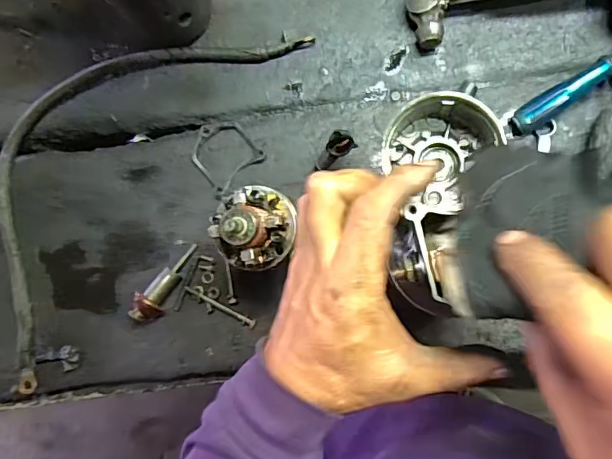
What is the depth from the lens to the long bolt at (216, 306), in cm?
53.0
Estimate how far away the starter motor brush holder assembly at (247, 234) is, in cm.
40.3
